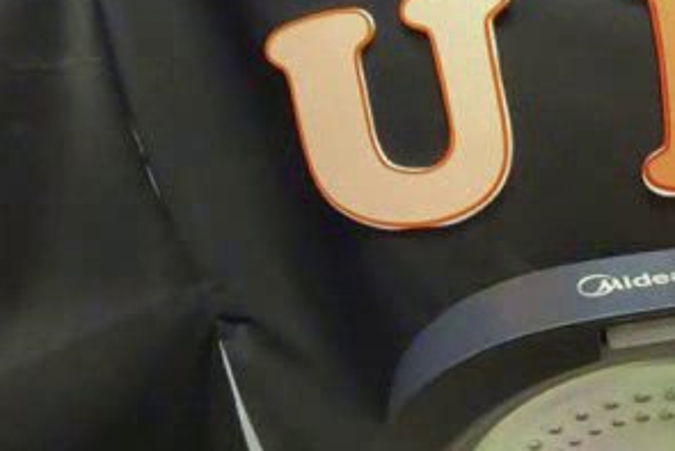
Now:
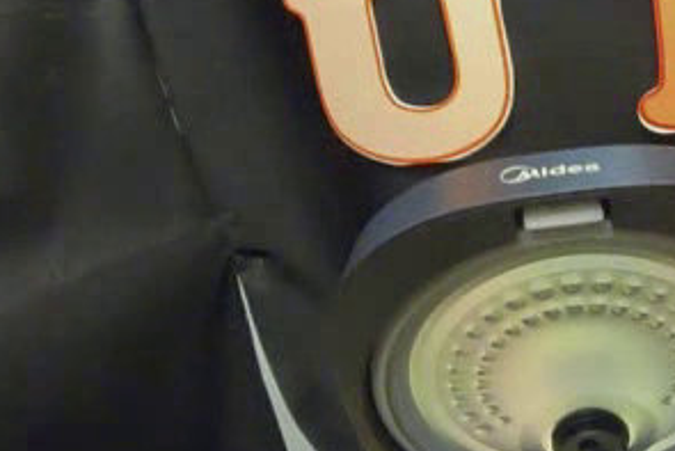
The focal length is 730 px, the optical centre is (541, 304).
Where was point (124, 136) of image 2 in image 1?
[101, 194]
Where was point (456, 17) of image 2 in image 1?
[451, 73]
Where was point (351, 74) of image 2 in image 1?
[339, 133]
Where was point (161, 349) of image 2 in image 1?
[145, 418]
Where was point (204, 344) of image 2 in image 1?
[189, 415]
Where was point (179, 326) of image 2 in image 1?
[162, 396]
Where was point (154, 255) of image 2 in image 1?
[135, 320]
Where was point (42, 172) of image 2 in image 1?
[17, 234]
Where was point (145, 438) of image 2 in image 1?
out of view
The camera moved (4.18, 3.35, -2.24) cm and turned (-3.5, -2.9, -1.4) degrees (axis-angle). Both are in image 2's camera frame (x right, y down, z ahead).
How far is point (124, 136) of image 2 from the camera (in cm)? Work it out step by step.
In image 1: (101, 194)
Lens distortion: too large to triangulate
Estimated depth ≈ 86.7 cm
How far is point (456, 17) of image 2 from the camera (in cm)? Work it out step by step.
In image 1: (451, 73)
Lens distortion: too large to triangulate
Estimated depth ≈ 79.1 cm
